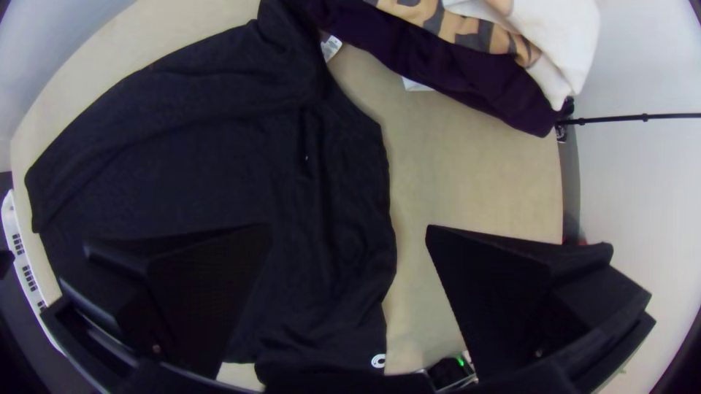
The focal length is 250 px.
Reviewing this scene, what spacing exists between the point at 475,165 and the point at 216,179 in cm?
29.0

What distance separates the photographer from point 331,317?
25.6cm

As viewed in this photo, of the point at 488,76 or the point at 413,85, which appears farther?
the point at 413,85

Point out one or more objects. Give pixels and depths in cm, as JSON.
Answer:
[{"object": "shirt", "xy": [220, 175], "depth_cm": 23.5}]

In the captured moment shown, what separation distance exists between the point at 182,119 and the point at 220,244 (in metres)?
0.208

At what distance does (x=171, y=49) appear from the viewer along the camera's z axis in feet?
0.722

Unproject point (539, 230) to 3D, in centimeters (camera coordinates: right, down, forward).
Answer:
(28.8, 9.8, 29.6)

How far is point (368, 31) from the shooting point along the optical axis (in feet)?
0.664

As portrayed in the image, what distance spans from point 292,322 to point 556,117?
397 mm

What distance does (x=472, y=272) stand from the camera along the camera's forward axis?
2.76 inches

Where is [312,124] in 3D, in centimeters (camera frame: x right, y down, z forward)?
(-3.7, -4.2, 24.2)

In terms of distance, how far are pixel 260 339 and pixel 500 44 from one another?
41.0cm

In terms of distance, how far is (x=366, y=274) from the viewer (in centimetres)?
25.4

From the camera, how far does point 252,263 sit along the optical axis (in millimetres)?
85

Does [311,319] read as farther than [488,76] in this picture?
Yes

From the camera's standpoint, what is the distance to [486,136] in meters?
0.273

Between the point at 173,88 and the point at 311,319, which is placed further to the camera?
the point at 311,319

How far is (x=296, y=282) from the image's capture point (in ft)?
0.818
